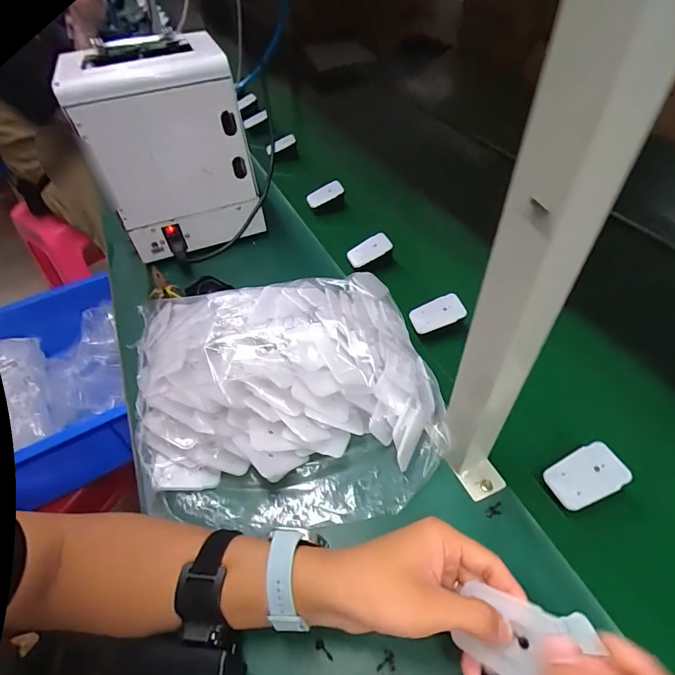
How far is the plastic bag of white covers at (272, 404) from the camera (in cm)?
46.2
